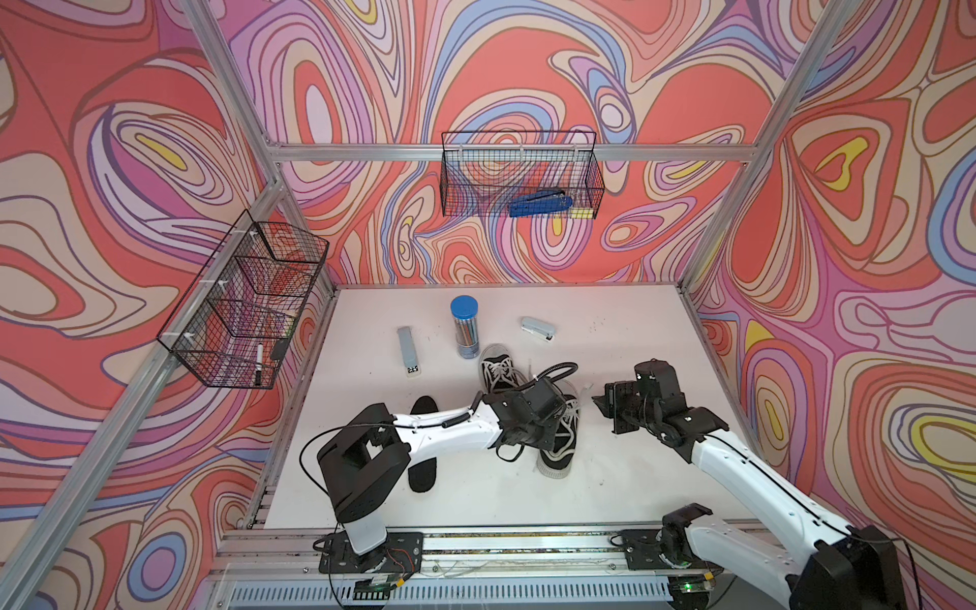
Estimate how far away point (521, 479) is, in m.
0.847
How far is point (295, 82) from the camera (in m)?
0.809
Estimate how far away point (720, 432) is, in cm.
56.1
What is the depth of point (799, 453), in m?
0.808
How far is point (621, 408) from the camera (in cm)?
72.6
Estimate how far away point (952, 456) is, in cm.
54.6
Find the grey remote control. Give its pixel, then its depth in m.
(410, 356), 0.976 m
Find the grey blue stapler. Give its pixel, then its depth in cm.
(543, 330), 106.4 cm
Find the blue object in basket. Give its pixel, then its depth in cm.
(557, 200), 88.2 cm
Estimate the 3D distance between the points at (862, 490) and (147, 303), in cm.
127.8
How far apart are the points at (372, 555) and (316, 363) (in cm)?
57.3
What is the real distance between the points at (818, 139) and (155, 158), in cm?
124.3
